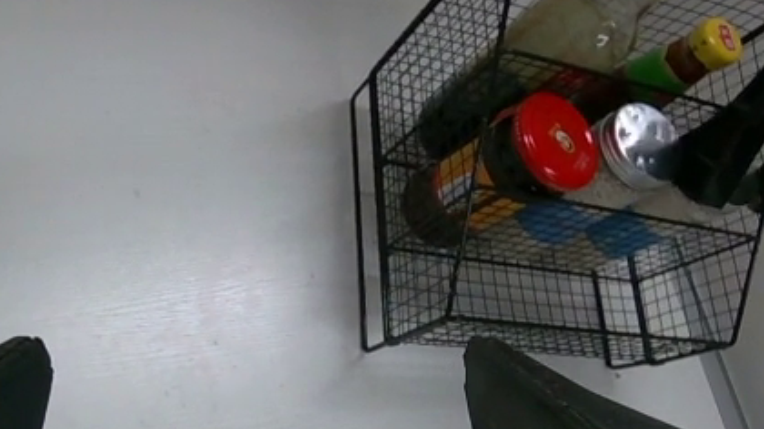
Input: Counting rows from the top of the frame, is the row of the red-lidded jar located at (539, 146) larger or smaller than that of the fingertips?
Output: smaller
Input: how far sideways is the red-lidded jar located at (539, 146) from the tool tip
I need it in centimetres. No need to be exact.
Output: 16 cm to the right
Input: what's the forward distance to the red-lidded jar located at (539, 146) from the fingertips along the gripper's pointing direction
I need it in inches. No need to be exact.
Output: around 10 in
